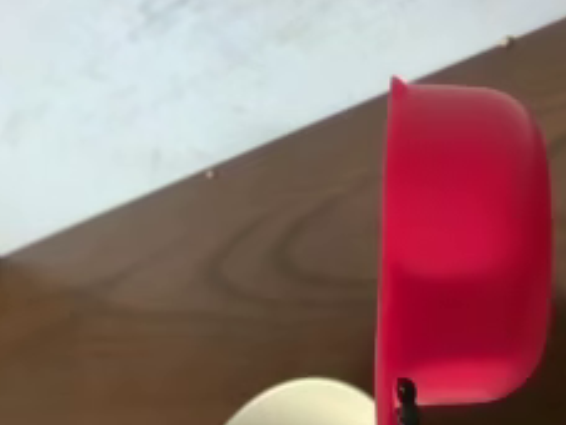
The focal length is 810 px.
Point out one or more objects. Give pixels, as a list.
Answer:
- red scoop [460,229]

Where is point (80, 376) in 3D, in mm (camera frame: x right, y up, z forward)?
(-180, -149, 748)

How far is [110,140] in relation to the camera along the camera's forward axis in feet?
2.279

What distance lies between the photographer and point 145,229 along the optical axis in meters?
0.760

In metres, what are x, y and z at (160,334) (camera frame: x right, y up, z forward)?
(-0.097, -0.100, 0.667)

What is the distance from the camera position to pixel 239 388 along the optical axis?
1.807 ft

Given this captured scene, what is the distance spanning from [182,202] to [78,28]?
0.209 meters

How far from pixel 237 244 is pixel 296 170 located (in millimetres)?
76

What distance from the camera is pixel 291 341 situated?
52.6 cm

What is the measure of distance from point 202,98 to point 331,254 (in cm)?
15.8

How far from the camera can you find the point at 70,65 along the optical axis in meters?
0.597

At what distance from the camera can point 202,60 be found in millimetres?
555

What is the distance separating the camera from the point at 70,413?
738 mm

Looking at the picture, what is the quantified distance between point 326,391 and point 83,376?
47.0 centimetres

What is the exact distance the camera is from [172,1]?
50.2 centimetres
